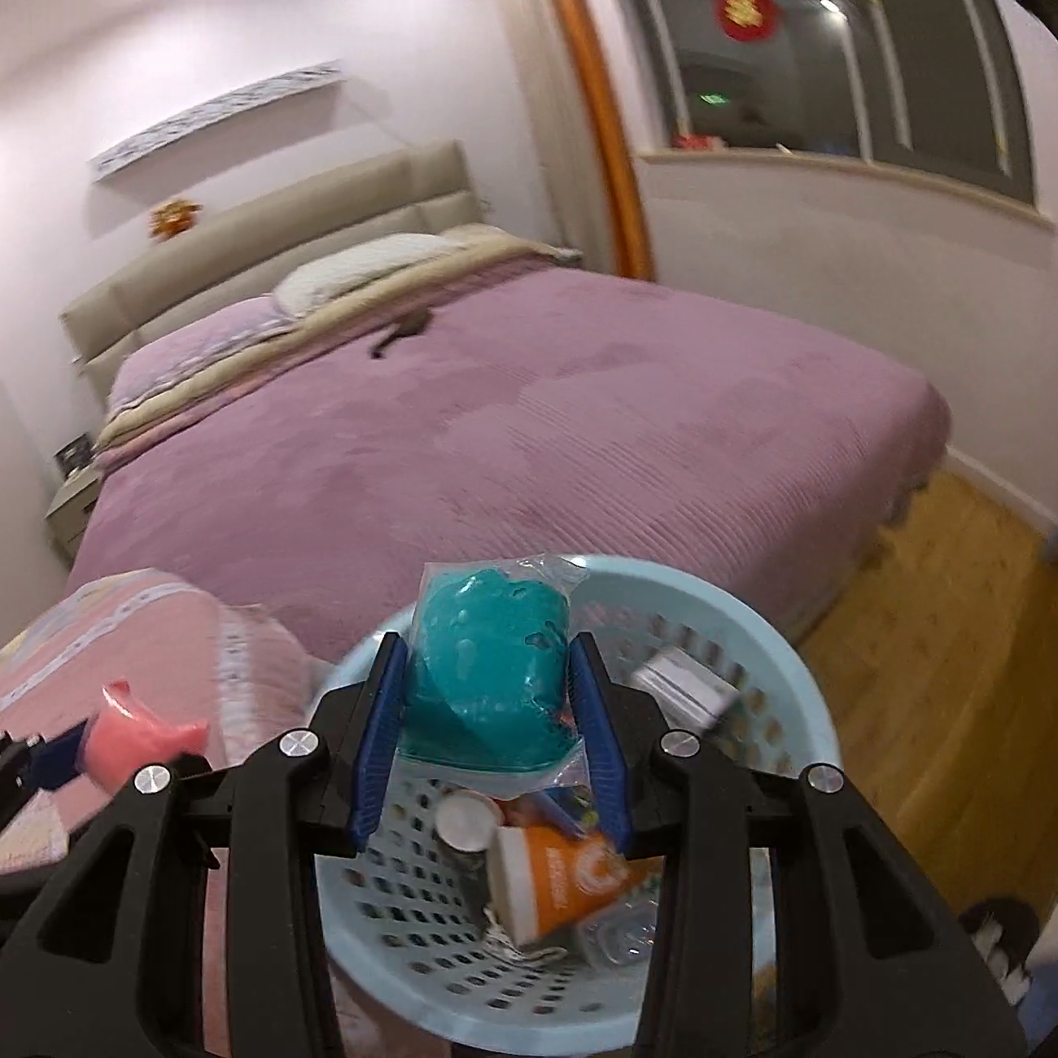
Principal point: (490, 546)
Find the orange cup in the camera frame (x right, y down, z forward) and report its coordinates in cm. (5.0, 23.8, 27.2)
